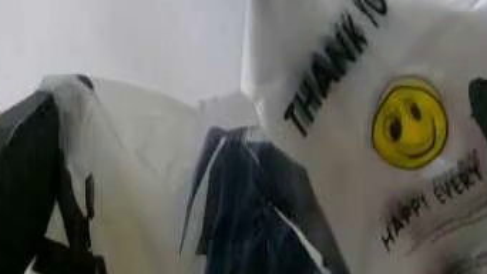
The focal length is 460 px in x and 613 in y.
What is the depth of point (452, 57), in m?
0.344
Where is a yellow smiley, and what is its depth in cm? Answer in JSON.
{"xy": [410, 119], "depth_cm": 42.7}
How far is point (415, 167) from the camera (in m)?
0.441
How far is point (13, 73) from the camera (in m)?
0.983
